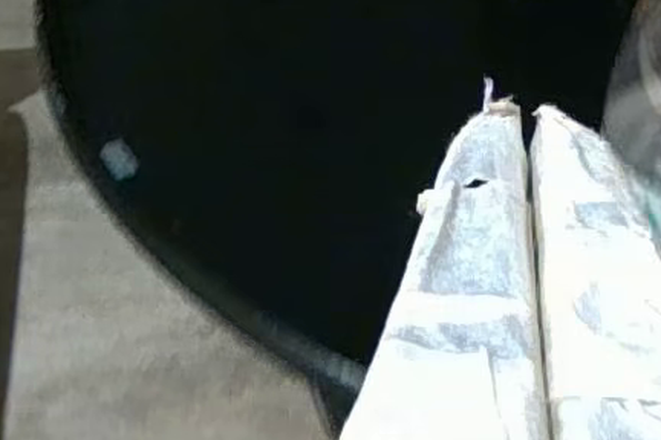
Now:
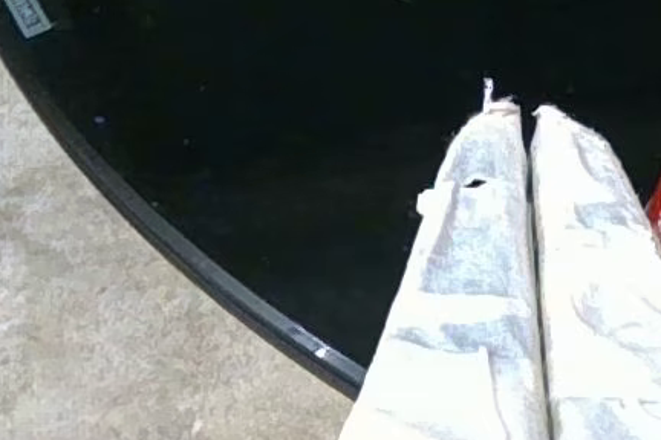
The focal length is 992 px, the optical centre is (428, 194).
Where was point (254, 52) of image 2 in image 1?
[293, 186]
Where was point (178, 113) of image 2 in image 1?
[236, 225]
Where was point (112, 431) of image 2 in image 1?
out of view
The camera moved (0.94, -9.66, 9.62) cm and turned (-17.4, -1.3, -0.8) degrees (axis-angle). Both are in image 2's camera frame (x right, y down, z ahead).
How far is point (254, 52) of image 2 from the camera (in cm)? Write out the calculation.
Same point in image 1: (293, 186)
Lens distortion: small
Corrected for the turn = (293, 186) rotated by (17.4, 1.3, 0.8) degrees = (312, -127)
Parallax in y = -127 − 52 = -179 px
Pixels from centre = -127 − 194 = -321 px
Depth = (focal length × move down − pixels from centre × move ahead) / parallax = (992 × (-9.66) − (-321) × 9.62) / (-179) = (-9582.72 − (-3088.02)) / (-179) = -6494.7 / (-179) = 36.3 cm
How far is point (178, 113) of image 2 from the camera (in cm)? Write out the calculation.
Same point in image 1: (236, 225)
Lens distortion: small
Corrected for the turn = (236, 225) rotated by (17.4, 1.3, 0.8) degrees = (254, -85)
Parallax in y = -85 − 113 = -198 px
Pixels from centre = -85 − 194 = -279 px
Depth = (focal length × move down − pixels from centre × move ahead) / parallax = (992 × (-9.66) − (-279) × 9.62) / (-198) = (-9582.72 − (-2683.98)) / (-198) = -6898.74 / (-198) = 34.8 cm
